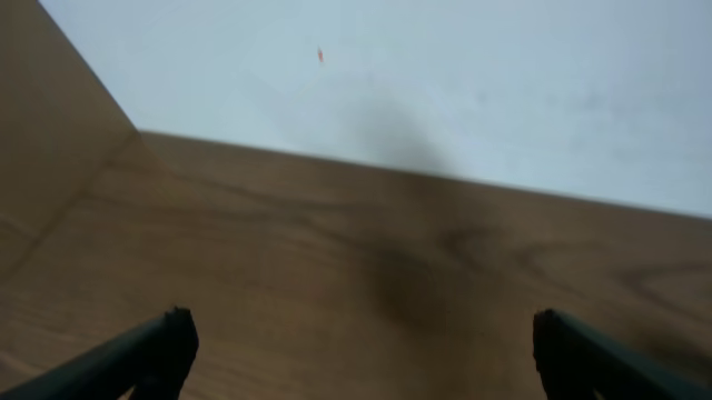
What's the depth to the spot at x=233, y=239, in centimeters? 45.2 centimeters
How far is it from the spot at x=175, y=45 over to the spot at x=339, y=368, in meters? 0.410 meters
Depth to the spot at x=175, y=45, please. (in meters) 0.427 meters
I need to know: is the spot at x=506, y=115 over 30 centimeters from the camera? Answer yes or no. yes
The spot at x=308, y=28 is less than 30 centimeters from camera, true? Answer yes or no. no
